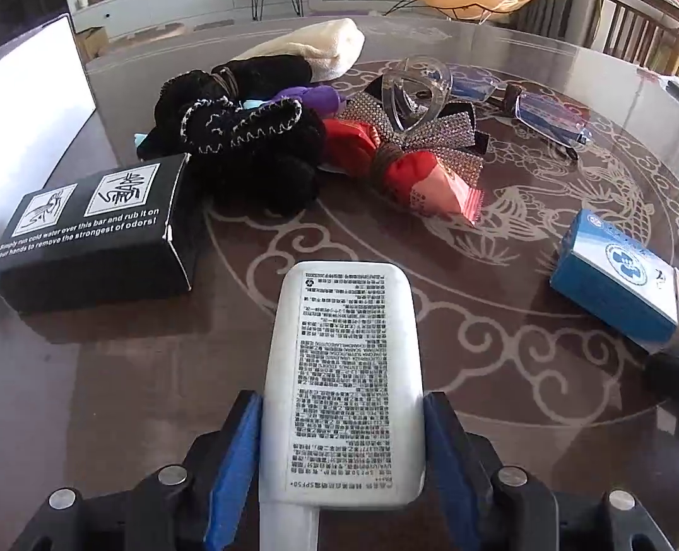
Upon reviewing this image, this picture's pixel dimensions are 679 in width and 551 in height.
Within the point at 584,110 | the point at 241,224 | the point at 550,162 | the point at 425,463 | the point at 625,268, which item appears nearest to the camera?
the point at 425,463

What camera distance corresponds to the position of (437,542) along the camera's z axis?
0.096 m

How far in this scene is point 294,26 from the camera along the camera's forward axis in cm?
39.9

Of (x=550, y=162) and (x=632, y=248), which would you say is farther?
(x=550, y=162)

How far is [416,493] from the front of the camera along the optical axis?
0.310 ft

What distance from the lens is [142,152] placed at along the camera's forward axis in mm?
184

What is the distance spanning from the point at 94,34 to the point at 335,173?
110.04 inches

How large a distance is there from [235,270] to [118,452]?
89 mm

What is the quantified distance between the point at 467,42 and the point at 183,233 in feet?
1.331

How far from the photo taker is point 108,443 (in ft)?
0.369

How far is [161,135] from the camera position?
181 mm

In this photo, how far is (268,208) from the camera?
185 mm

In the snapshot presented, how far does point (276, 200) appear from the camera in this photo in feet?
0.581

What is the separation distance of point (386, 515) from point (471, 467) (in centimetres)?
4.1

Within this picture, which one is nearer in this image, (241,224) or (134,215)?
(134,215)

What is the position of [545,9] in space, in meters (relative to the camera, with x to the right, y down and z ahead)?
(1.346, -1.792, 1.855)

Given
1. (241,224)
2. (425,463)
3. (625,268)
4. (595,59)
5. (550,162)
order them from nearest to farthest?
1. (425,463)
2. (625,268)
3. (241,224)
4. (550,162)
5. (595,59)

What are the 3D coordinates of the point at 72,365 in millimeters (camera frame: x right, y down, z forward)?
(-111, 35, 131)

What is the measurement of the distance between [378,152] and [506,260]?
0.079 meters

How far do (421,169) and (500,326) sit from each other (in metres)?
0.075

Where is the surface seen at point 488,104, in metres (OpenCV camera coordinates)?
(0.116, -0.136, 0.268)

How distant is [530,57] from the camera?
37.1 cm

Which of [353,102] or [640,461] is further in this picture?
[353,102]
